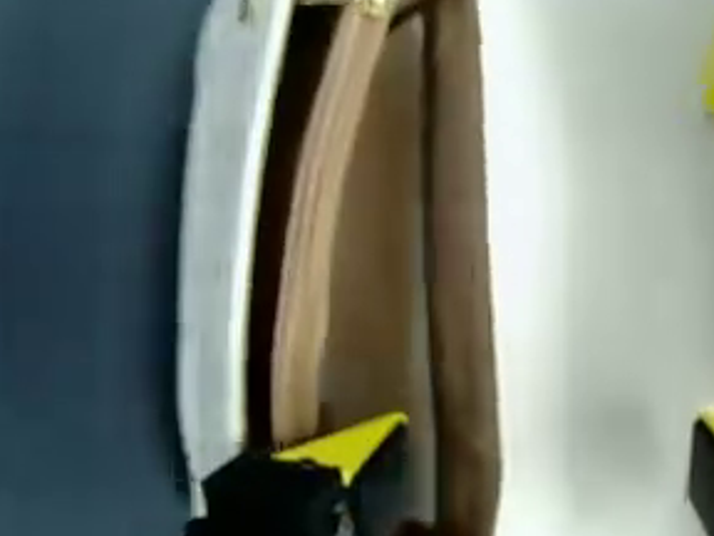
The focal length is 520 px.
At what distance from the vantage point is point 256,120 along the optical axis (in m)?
0.13

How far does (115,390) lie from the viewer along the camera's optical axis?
0.623 feet

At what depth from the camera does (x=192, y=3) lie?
20.5 centimetres

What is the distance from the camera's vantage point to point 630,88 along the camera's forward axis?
0.11 meters

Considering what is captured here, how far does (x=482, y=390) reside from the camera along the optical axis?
0.13 metres

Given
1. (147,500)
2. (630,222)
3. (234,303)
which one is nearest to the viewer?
(630,222)

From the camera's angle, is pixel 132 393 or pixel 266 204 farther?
pixel 132 393

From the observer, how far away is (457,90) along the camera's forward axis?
0.478ft

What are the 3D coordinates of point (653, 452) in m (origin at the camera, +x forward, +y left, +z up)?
(0.100, -0.063, -0.044)

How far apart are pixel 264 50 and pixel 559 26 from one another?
7.9cm

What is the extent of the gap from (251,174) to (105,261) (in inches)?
3.92

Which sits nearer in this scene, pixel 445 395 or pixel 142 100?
pixel 445 395

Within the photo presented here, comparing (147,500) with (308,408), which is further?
(147,500)

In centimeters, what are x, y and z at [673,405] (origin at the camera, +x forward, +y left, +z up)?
(9.7, -6.6, -3.2)

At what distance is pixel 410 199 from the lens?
6.29 inches

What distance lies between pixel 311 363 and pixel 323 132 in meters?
0.06

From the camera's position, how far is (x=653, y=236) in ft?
0.34

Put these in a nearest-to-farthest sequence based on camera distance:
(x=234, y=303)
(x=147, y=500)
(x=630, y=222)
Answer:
(x=630, y=222), (x=234, y=303), (x=147, y=500)

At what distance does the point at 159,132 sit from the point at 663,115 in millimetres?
183

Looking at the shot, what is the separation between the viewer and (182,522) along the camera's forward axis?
19.9 centimetres

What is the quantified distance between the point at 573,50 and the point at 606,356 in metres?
0.08

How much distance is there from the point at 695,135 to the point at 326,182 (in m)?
0.09

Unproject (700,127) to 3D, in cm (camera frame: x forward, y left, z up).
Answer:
(9.4, -7.3, 3.1)
